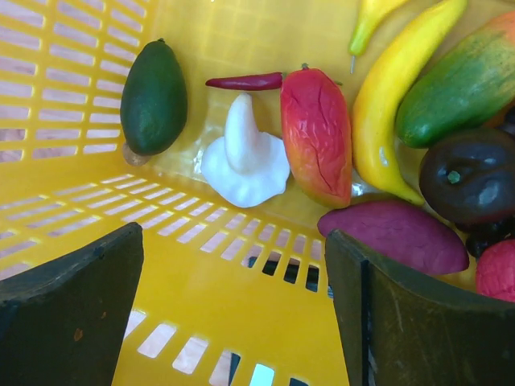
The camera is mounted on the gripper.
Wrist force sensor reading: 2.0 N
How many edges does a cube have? Twelve edges
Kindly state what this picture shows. The picture shows colourful fruit- and vegetable-like items inside a yellow slotted basket, with dark gripper fingers in the foreground.
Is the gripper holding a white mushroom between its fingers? No, the gripper is not holding a mushroom.
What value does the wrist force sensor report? 2.0 N
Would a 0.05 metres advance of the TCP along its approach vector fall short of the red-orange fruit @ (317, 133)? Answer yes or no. yes
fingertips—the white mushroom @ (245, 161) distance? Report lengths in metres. ~0.120 metres
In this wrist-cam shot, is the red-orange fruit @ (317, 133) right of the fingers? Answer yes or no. yes
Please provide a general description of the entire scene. A yellow basket with slotted sides holds an assortment of fruit- and vegetable-like items, including a dark green avocado, a white mushroom, a thin red chili pepper and a curved yellow banana. Other red, green and purple pieces lie towards the right side. Two dark gripper fingers are visible at the bottom of the view.
